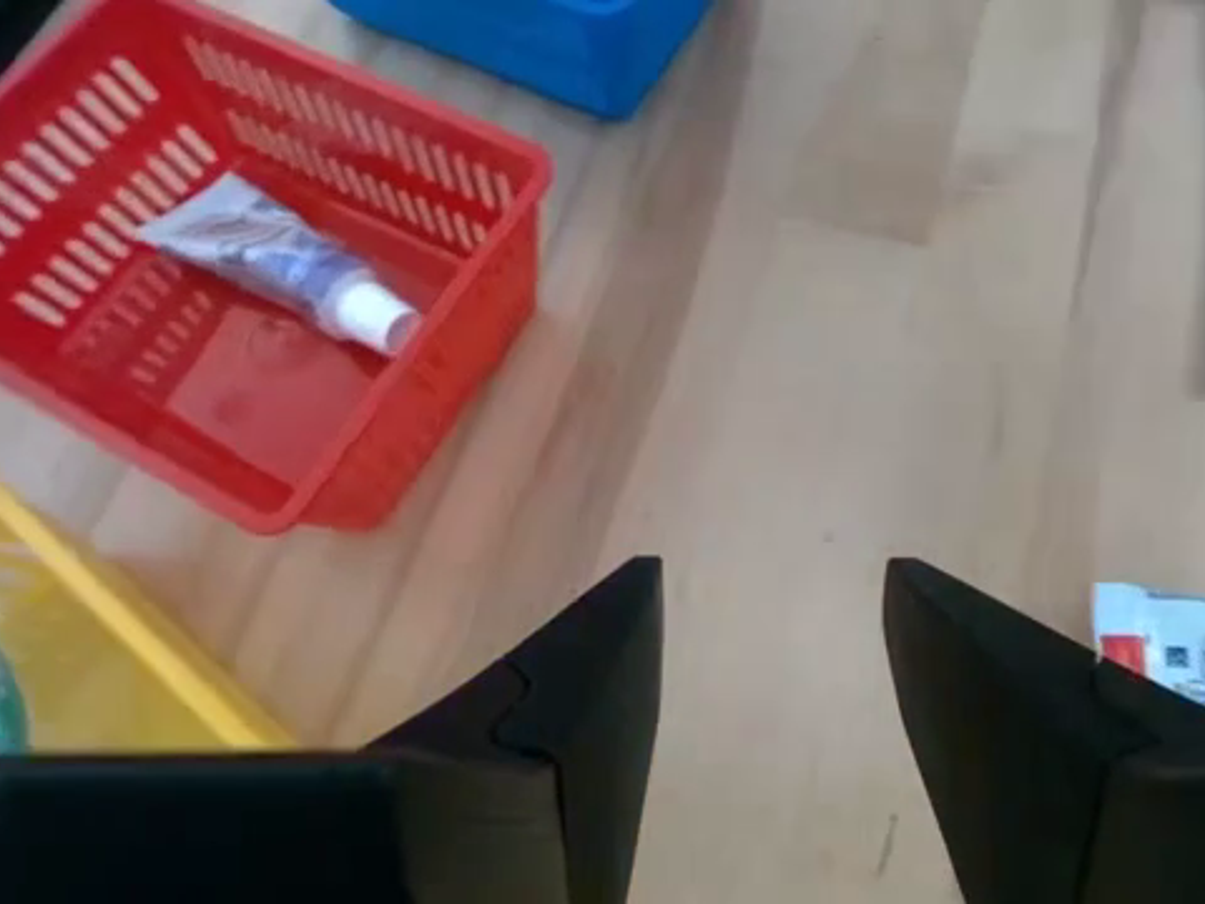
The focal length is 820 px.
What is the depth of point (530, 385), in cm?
24.2
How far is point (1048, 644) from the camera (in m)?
0.077
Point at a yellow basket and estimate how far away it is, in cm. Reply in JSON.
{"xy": [126, 689], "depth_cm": 19.8}
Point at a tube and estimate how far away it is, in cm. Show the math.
Pixel: (232, 229)
Edges: (267, 298), (304, 224)
Size in the image = √((304 − 267)² + (298 − 224)²) = 83 px
Physical size ≈ 2.5 cm
Distance from the camera = focal length × physical size / size in the image = 820 × 2.5 / 83 = 24.7 cm
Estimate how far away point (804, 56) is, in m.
0.286
